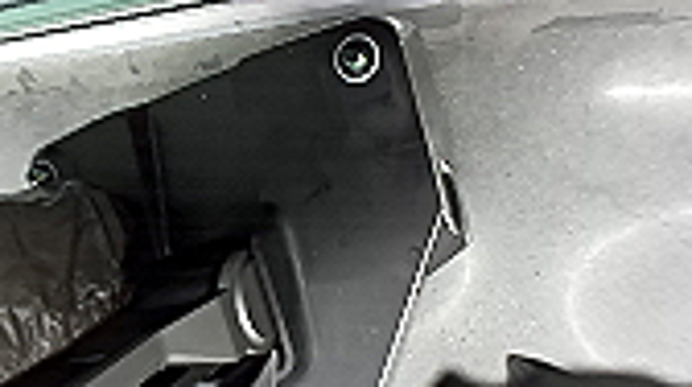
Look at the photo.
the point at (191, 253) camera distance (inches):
19.6
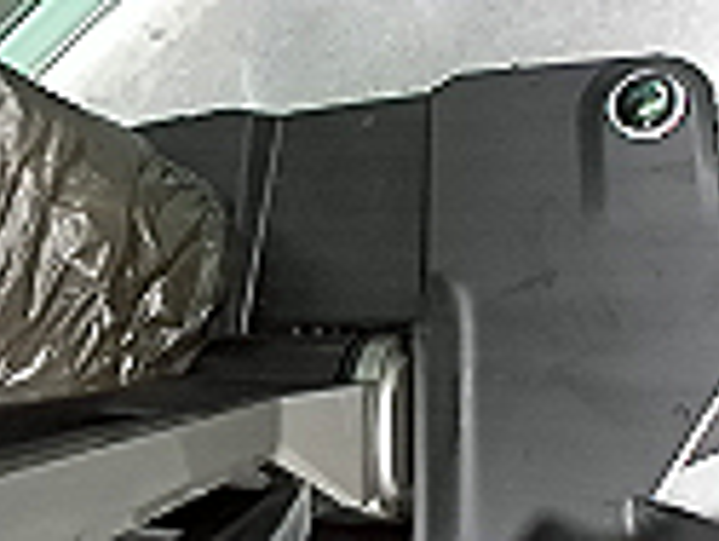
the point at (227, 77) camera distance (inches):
35.1
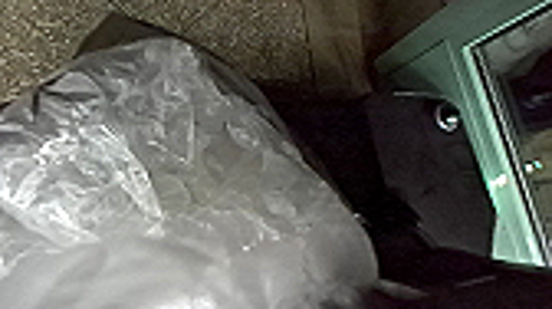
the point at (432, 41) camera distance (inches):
24.3
